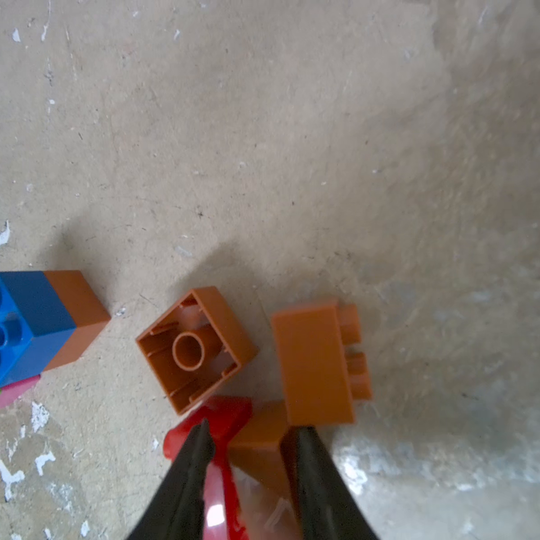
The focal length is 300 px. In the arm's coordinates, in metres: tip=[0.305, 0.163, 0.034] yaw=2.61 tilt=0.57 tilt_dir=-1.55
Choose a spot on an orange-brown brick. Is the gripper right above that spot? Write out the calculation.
Orange-brown brick: pixel (259, 444)
Spot straight below the gripper: (252, 441)
Gap right in the picture ≈ 0.003 m
Gap up in the picture ≈ 0.001 m
Picture right, in the arm's axes = (cos(yaw), sin(yaw)) = (cos(2.61), sin(2.61)) = (-0.862, 0.507)
Picture up, in the arm's axes = (-sin(yaw), cos(yaw)) = (-0.507, -0.862)
Move = gap right * picture right + gap up * picture up = 0.003 * (-0.862, 0.507) + 0.001 * (-0.507, -0.862) = (-0.003, 0.001) m
Goal = tip + move = (0.305, 0.163) + (-0.003, 0.001) = (0.302, 0.164) m
Length of the move = sqrt((-0.003)^2 + 0.001^2) = 0.003 m
Lined up (within 0.02 m)? 0.003 < 0.02, so yes
